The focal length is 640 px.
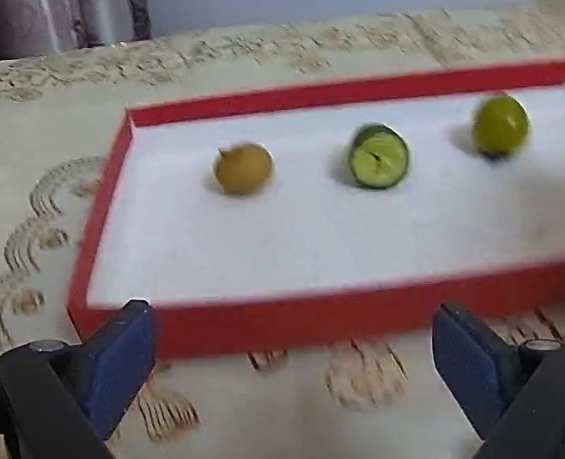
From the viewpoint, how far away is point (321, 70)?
491mm

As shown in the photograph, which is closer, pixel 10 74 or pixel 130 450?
pixel 130 450

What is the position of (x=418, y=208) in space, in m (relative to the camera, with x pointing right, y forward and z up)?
(0.071, 0.332, 0.011)

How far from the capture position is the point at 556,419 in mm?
76

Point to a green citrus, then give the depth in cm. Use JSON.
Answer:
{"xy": [500, 125], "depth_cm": 34.8}

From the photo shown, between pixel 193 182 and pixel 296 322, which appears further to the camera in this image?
pixel 193 182

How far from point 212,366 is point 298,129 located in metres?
0.188

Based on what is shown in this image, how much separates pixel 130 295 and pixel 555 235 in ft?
0.685

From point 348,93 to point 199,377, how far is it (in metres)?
0.216

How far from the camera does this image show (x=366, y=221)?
0.326 meters

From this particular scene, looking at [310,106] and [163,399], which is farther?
[310,106]

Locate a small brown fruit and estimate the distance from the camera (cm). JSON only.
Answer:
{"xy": [244, 170], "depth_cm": 34.0}

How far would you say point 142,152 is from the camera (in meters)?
0.391

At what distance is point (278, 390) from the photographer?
0.246m

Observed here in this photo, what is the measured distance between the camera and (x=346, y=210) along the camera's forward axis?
0.334 metres

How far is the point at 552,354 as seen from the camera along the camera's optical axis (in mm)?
97

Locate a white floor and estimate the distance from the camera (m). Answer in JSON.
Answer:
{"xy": [410, 232], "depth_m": 0.316}

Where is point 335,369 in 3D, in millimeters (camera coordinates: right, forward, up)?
(21, 251, -56)

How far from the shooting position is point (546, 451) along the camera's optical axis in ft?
0.227

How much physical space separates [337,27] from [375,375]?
40.1 centimetres
